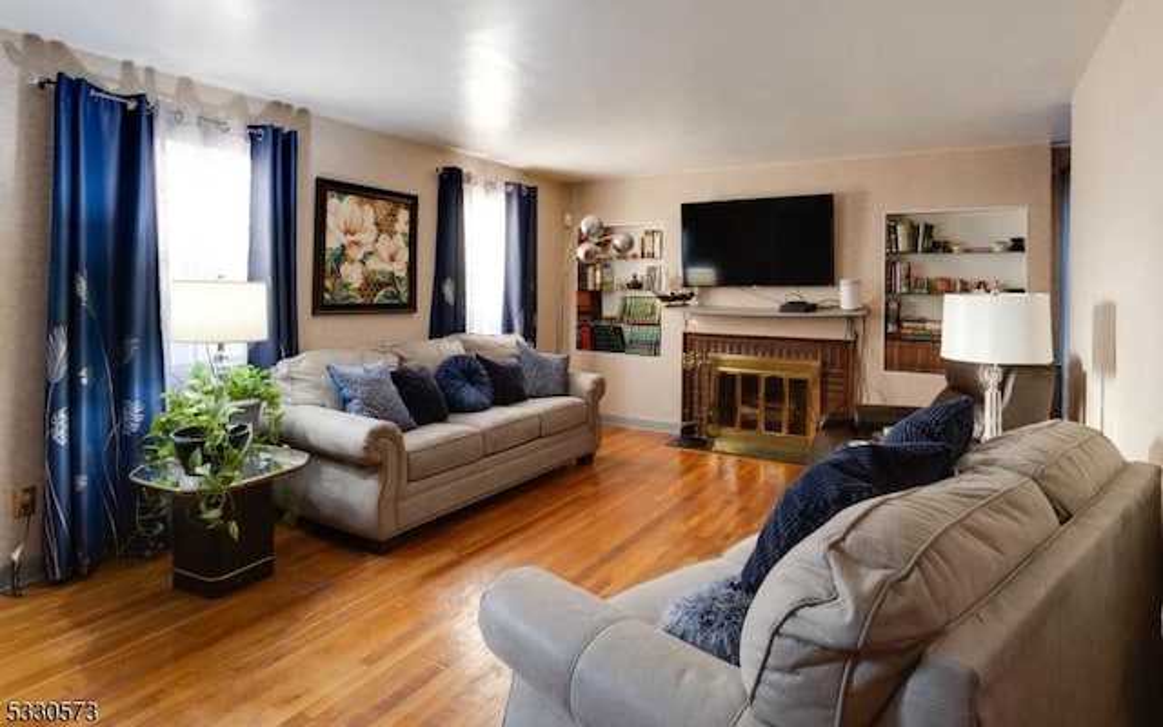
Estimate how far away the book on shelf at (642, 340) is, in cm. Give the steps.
Edges: (624, 338), (661, 338)
Actual size ≈ 35.0 cm
Size in pixels = 661 - 624 = 37 px
Focal length ≈ 690 px
Distance from the camera = focal length · actual size / size in pixels = 690 · 35.0 / 37 = 652.7 cm
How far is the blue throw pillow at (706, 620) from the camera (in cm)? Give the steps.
Edges: (660, 620), (739, 657)
Actual size ≈ 17.8 cm
Size in pixels = √((739 - 660)² + (657 - 620)²) = 87 px
Distance from the camera = focal length · actual size / size in pixels = 690 · 17.8 / 87 = 141.2 cm
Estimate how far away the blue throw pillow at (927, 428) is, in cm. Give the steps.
Edges: (889, 427), (972, 438)
Actual size ≈ 21.0 cm
Size in pixels = √((972 - 889)² + (438 - 427)²) = 84 px
Distance from the camera = focal length · actual size / size in pixels = 690 · 21.0 / 84 = 172.5 cm
